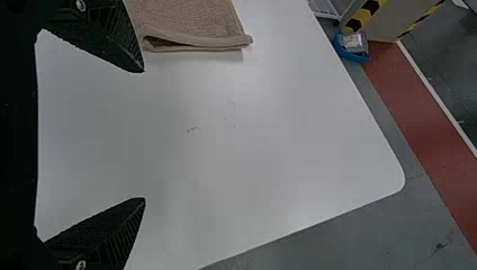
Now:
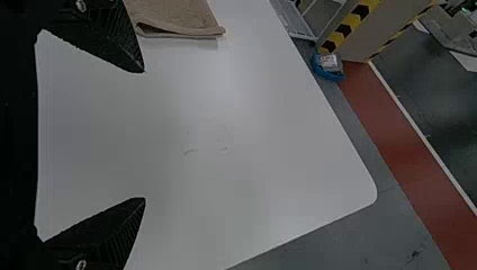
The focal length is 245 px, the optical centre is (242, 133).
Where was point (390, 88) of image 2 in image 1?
[420, 70]
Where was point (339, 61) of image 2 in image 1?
[364, 40]
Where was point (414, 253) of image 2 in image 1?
[439, 245]
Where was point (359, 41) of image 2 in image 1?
[387, 18]
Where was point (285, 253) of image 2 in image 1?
[301, 239]
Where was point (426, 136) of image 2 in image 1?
[459, 122]
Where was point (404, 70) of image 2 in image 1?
[437, 50]
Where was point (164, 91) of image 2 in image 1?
[169, 64]
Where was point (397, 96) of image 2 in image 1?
[428, 78]
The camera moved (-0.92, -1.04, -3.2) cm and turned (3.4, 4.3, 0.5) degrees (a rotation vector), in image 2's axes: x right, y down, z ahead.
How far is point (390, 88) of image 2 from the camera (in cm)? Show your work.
Same point in image 1: (420, 70)
Lens distortion: small
With the camera's turn undone = (420, 70) rotated by (-3.4, -4.3, -0.5) degrees = (391, 87)
Disparity in x = 391 - 390 = 1 px, too small to triangulate
Depth ≈ 277.7 cm
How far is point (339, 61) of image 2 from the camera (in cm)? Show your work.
Same point in image 1: (364, 40)
Lens distortion: small
With the camera's turn undone = (364, 40) rotated by (-3.4, -4.3, -0.5) degrees = (339, 58)
Disparity in y = 58 - 61 = -3 px, too small to triangulate
Depth ≈ 217.7 cm
